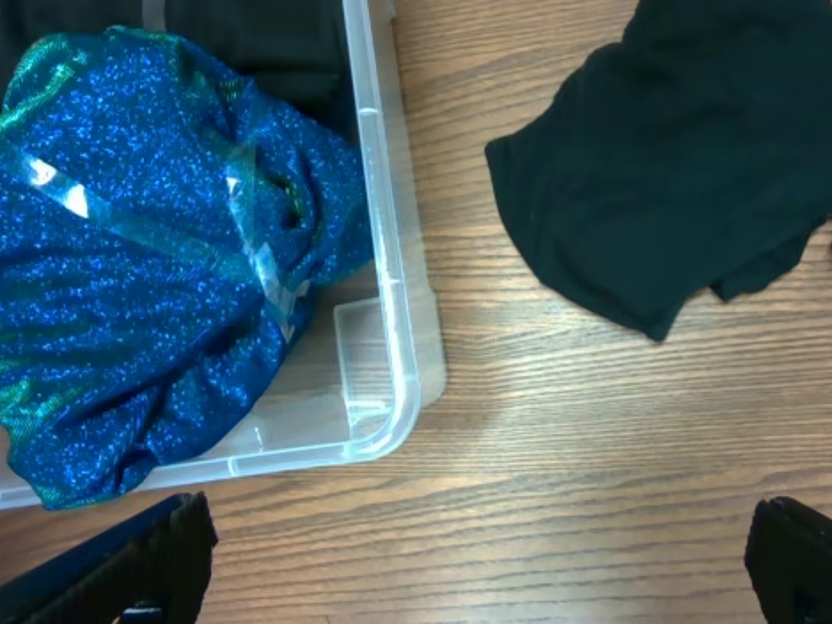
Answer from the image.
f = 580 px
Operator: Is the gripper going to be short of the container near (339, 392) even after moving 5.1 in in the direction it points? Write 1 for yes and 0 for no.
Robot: 1
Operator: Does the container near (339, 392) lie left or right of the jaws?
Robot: Confirmed: left.
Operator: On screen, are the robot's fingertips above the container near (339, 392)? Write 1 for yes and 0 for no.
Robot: 0.
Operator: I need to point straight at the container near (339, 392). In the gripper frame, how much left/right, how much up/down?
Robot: It's 3.8 in to the left and 5.4 in down.
